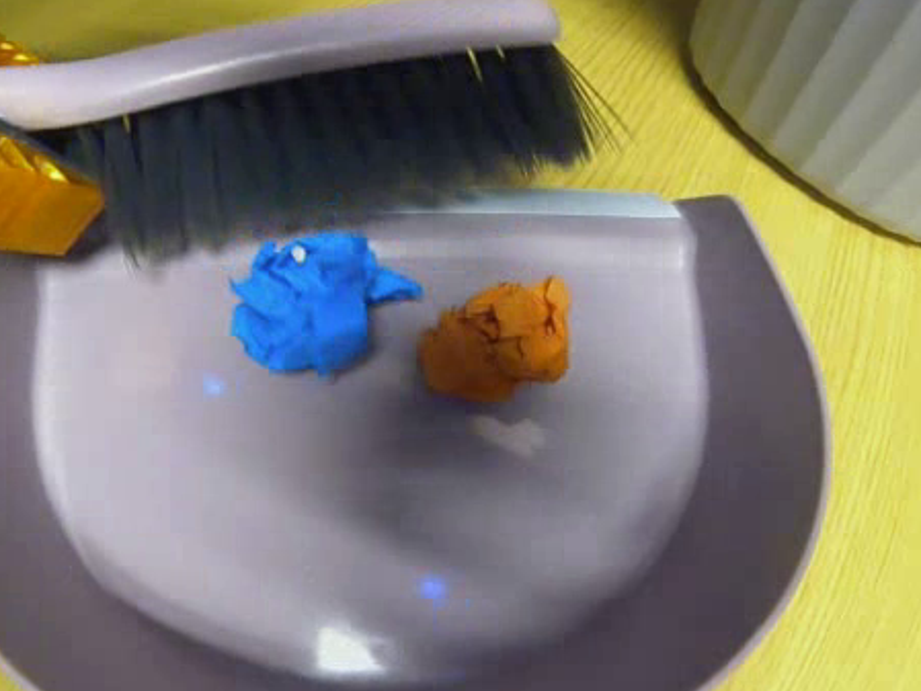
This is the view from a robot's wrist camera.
**Question:** For someone opposite the camera, to bring the orange scrap at (491, 349) closer to the blue scrap at (308, 292), should I say move it to your left or right?
**Answer:** right

**Question:** With a gradient filter shading the upper part of the frame, which of the lilac dustpan at (362, 589) or the orange scrap at (491, 349) receives heavier shading?
**Answer:** the orange scrap

**Question:** If the image is rotated 180 degrees, which side of the blue scrap at (308, 292) does the orange scrap at (491, 349) end up on: left or right?
**Answer:** left

